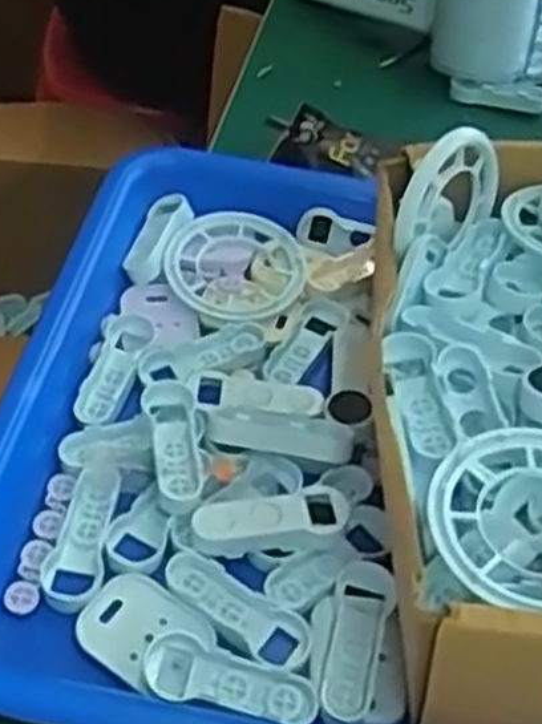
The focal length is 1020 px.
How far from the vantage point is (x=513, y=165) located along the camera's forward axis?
1.247 feet

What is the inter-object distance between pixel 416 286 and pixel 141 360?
0.107 meters

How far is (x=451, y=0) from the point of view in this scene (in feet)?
1.715

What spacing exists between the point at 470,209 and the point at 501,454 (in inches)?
4.42

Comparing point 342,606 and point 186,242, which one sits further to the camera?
point 186,242

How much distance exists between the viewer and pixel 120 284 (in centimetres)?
41.3

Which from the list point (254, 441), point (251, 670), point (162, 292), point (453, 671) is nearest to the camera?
point (453, 671)

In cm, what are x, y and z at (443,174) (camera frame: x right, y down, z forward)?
(5.8, -6.4, 34.4)

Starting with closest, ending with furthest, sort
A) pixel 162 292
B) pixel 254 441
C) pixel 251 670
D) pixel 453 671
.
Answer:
pixel 453 671, pixel 251 670, pixel 254 441, pixel 162 292

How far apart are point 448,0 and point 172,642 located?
36.8 centimetres

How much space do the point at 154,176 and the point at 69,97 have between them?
0.575 meters

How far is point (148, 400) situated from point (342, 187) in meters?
0.138

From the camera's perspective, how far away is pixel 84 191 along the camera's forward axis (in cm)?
82.5

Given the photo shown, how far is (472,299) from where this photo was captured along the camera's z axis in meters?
0.343

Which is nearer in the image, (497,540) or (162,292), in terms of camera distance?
(497,540)

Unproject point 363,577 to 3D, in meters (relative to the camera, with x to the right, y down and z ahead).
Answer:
(0.029, 0.067, 0.328)

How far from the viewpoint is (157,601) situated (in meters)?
0.323

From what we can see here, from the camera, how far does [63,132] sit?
0.886 meters

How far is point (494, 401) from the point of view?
30.8cm

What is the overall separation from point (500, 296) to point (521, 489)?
0.082 metres

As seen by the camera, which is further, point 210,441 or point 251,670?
point 210,441

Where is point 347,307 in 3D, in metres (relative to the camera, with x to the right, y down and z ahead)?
(0.031, -0.022, 0.413)

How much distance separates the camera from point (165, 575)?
328 mm
